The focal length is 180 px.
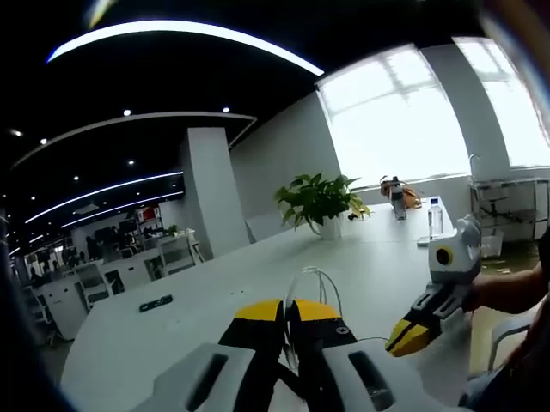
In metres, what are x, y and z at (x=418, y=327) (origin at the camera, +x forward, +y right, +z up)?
(0.123, 0.142, -0.115)

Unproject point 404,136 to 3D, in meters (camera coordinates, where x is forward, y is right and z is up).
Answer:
(1.604, 1.401, 0.942)

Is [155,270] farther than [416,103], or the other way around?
[155,270]

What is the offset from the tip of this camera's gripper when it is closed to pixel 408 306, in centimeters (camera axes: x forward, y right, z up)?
(13.6, 24.7, -12.5)

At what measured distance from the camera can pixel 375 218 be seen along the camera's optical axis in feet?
3.49

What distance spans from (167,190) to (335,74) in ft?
16.38

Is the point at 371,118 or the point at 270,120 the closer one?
the point at 371,118

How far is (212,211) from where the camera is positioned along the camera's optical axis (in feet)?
8.58

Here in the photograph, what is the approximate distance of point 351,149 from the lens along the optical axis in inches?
84.42

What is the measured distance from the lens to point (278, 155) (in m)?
2.99

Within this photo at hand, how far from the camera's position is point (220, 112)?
2462 mm

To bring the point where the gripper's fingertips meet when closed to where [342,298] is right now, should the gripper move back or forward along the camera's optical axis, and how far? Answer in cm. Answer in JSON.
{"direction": "forward", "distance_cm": 25.2}

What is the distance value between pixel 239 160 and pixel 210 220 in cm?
172.0

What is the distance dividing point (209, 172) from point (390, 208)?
2.48 meters

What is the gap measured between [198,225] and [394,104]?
3.25 metres

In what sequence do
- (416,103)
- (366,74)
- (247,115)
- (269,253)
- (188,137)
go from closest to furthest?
(269,253) < (416,103) < (366,74) < (188,137) < (247,115)

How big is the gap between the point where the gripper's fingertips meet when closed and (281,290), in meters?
0.40

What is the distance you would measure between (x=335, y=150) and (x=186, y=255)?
2351 mm

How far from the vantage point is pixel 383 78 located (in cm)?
148.9

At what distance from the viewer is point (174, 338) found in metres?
0.30

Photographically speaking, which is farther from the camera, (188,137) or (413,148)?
(188,137)

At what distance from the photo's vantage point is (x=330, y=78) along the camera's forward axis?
1.97 meters

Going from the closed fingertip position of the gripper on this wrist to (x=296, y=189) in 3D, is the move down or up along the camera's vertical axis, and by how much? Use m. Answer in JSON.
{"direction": "up", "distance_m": 0.198}

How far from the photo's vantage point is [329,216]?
0.82 meters

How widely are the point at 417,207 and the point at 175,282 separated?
1524 millimetres

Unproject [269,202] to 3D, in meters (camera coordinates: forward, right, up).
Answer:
(3.395, -0.260, 0.284)

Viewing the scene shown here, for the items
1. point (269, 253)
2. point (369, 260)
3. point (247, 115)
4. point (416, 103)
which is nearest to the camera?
point (369, 260)
